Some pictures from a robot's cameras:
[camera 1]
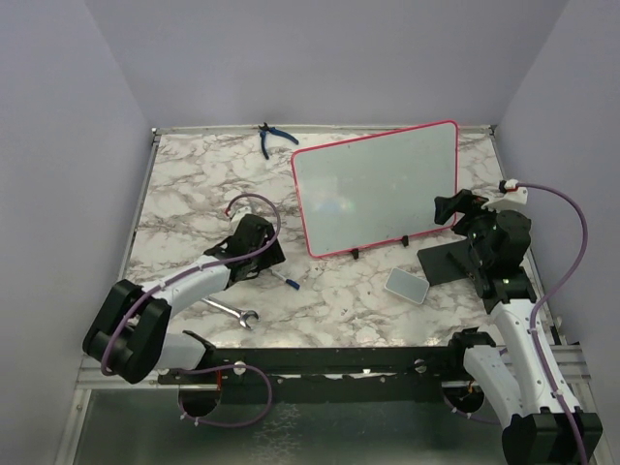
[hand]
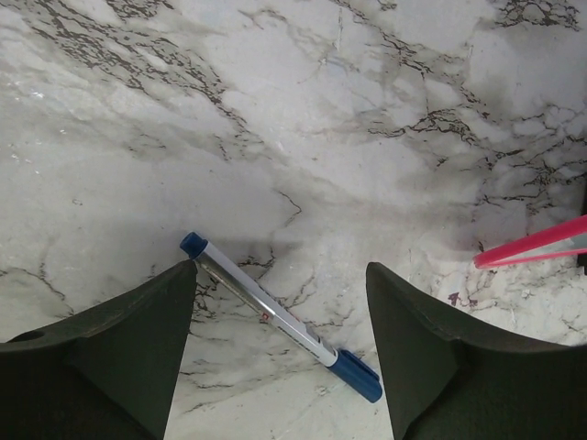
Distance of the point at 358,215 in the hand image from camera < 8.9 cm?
nope
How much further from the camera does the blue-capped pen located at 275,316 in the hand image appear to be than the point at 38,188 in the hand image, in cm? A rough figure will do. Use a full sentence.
How much farther the blue-capped pen located at 275,316 in the hand image is than the point at 38,188 in the hand image from the camera: 5 cm.
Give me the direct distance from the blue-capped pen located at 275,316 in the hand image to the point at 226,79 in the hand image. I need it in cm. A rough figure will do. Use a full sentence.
distance from the blue-capped pen located at 275,316 in the hand image to the point at 226,79 in the hand image is roughly 11 cm
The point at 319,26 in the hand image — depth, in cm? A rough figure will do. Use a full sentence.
The point at 319,26 in the hand image appears at a camera distance of 15 cm.
